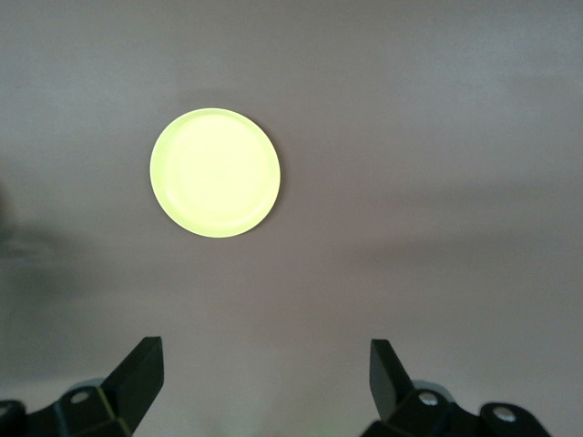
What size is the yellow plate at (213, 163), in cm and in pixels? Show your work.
True span ~ 18.4 cm
Opposite edges: (150, 172), (280, 172)
Apparent span = 280 - 150 = 130 px
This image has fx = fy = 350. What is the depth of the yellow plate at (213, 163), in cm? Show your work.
Distance = focal length * true span / apparent span = 350 * 18.4 / 130 = 49.5 cm
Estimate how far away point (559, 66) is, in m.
0.482
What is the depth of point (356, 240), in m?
0.542
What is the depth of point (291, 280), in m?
0.558
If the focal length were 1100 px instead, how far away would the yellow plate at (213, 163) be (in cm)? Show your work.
Distance = focal length * true span / apparent span = 1100 * 18.4 / 130 = 155.7 cm
